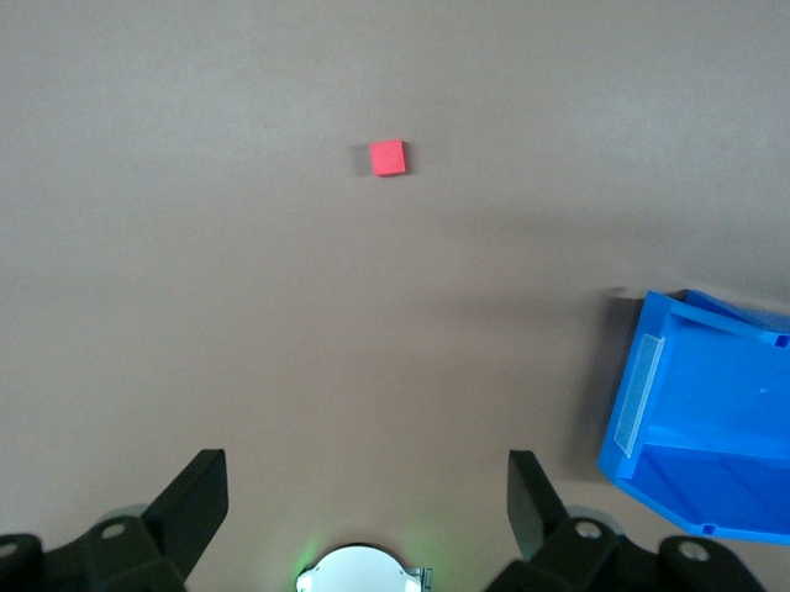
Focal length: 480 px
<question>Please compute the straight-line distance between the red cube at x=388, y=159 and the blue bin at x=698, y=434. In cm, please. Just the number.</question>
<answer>55.3</answer>
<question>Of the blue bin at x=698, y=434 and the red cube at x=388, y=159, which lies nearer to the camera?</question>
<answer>red cube</answer>
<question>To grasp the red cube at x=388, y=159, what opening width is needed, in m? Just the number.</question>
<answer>0.037</answer>
